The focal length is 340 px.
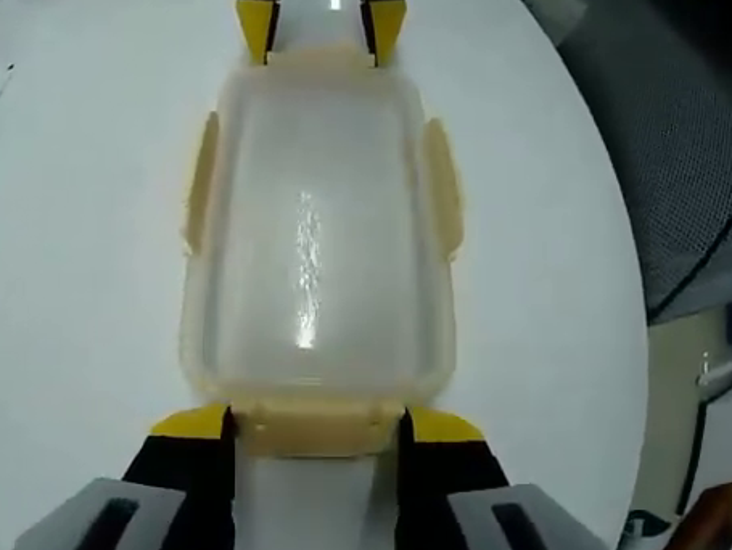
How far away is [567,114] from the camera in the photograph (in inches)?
8.07

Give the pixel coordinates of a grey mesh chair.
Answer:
[684,127]

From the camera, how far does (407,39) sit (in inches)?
7.94

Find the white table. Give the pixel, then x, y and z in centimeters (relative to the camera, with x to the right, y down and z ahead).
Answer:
(50, 272), at (-17.2, 0.3, 12.8)

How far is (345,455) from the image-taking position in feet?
0.38

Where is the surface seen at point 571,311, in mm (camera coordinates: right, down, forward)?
(114, 21, 162)

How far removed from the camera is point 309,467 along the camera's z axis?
0.13 m

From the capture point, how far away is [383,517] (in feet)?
0.41

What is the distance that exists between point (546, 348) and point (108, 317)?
0.22 m

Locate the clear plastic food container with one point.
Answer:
(317, 240)

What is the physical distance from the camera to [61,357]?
0.12m

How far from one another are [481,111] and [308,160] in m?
0.12

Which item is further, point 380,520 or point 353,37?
point 353,37

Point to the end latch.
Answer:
(317, 418)

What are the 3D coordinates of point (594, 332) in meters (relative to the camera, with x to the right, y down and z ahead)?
(0.132, 0.034, 0.161)

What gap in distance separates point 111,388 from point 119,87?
0.652 ft

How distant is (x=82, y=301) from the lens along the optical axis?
0.13 m

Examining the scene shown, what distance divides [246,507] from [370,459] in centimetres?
5.9

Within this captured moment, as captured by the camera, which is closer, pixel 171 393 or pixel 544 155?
pixel 171 393

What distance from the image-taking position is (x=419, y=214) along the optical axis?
152 millimetres
